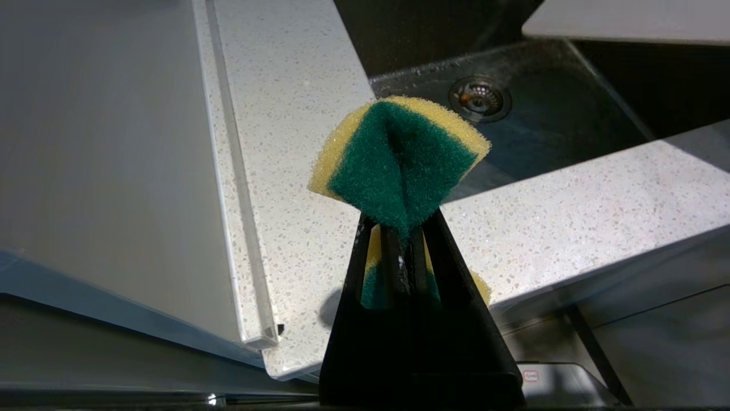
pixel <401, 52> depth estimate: 69.3 centimetres.
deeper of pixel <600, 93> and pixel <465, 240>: Pixel <600, 93>.
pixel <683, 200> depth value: 35.4 centimetres.
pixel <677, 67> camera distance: 58.7 centimetres.
